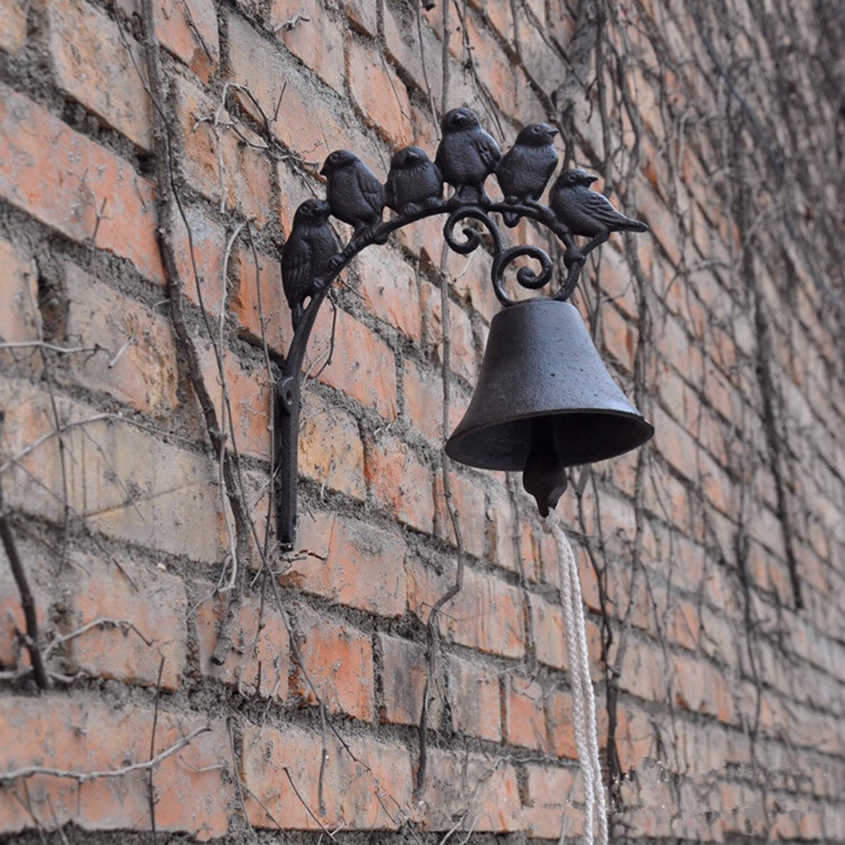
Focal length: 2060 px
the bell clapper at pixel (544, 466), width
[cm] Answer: 2.3
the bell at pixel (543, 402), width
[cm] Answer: 12.4
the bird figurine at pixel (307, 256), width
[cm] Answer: 3.0
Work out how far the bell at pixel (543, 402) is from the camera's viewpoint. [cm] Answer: 113.5
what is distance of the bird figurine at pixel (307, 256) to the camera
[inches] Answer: 46.9
